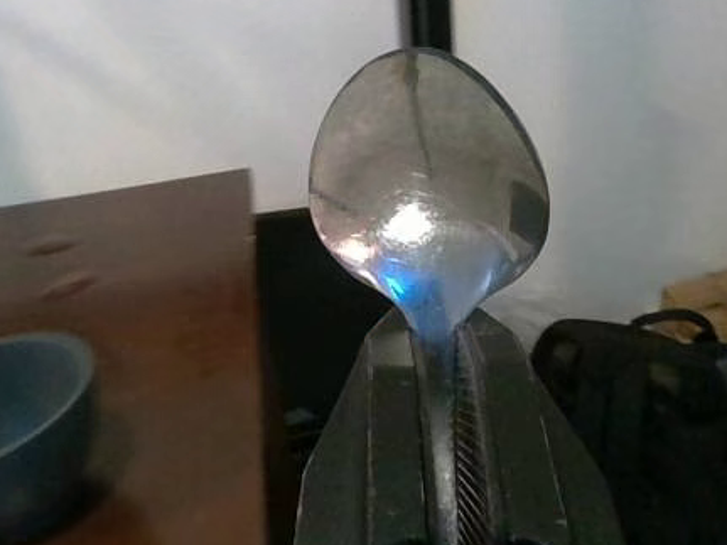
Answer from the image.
how much behind point (530,159) is point (150,544)
(Unit: mm)
Answer:
160mm.
Report the depth value at point (523,485). (Unit: mm)
Answer:
71mm.
distance from camera to point (554,454)? (Unit: mm)
Answer:
75mm.
Estimate how far from the lens point (501,159) is. (Unit: mm)
Answer:
118mm.
Let me know whether point (495,115) is farther from the camera than 100mm. Yes or no?
Answer:
Yes.
What distance separates point (382,134) from the camera? (Unit: mm)
Answer:
123mm.
What is the true 3D distance from point (150,544) to point (501,159)? (Unit: mm)
Answer:
240mm.
